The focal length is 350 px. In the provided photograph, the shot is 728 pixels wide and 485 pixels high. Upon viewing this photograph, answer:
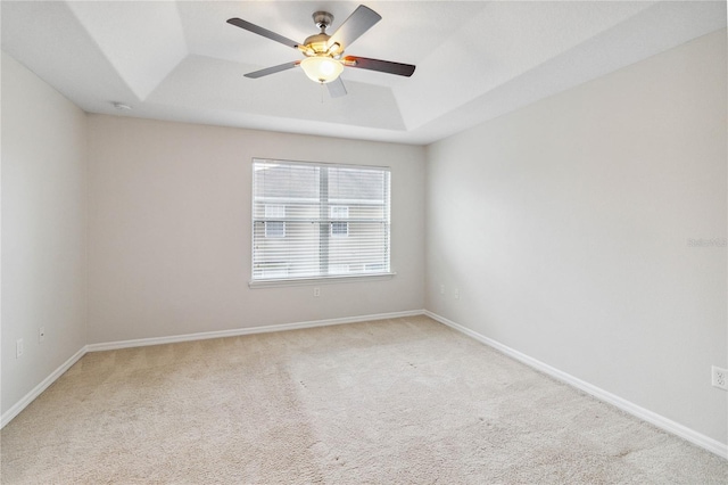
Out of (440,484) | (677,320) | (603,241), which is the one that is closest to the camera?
(440,484)

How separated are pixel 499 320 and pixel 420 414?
1637 mm

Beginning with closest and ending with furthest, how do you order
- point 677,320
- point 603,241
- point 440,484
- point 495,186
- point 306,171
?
point 440,484 → point 677,320 → point 603,241 → point 495,186 → point 306,171

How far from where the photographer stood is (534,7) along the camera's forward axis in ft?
7.00

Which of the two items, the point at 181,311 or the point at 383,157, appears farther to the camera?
the point at 383,157

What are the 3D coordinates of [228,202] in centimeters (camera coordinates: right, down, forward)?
(-156, -46, 398)

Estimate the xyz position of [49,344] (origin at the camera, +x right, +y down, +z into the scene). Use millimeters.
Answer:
(-2579, 835, 2848)

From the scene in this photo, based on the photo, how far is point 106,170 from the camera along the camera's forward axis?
140 inches

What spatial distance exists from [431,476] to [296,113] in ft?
10.8

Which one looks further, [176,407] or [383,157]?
[383,157]

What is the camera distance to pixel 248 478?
1757mm

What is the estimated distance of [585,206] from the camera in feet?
9.00

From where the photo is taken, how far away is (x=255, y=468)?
1833mm

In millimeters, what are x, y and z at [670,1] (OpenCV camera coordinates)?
(1549, -1216, 1755)

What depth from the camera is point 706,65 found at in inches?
80.1

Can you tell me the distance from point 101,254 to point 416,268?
3.70 m

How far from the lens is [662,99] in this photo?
7.37 feet

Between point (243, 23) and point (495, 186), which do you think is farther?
point (495, 186)

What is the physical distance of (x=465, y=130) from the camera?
13.3 feet

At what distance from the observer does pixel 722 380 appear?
1988mm

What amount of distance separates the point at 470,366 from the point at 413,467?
4.97 ft

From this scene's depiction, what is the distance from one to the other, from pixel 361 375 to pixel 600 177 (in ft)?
8.12

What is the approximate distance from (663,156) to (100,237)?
4834mm
